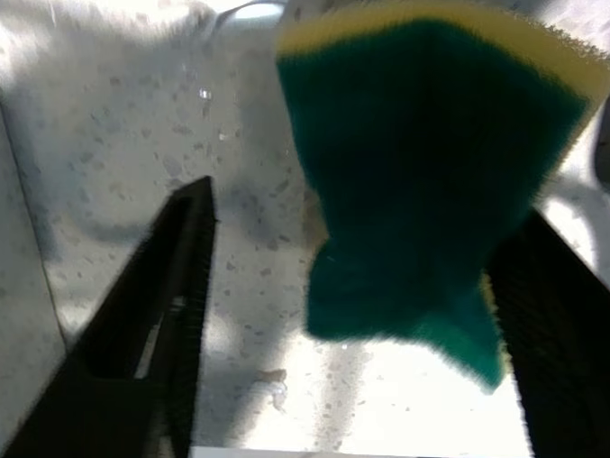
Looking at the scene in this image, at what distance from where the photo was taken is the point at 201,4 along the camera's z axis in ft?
0.493

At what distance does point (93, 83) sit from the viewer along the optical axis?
0.161 m

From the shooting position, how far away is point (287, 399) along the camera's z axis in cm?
20.9

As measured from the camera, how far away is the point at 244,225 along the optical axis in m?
0.179

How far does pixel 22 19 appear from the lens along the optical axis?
153 millimetres

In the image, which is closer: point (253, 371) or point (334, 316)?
point (334, 316)

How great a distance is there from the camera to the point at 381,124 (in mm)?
112

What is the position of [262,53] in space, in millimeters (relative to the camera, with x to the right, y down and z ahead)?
(-11, -46, 155)

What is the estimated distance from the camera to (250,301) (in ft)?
0.627

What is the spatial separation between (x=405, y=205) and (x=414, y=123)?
17 millimetres

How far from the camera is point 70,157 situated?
6.73 inches

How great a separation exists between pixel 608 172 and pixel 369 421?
0.114 metres

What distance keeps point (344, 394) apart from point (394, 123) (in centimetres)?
12.3

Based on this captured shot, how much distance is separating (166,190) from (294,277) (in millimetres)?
48

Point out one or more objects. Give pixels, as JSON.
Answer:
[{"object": "green-and-yellow sponge", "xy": [432, 162]}]

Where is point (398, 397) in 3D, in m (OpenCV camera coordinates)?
(0.033, 0.058, 0.206)
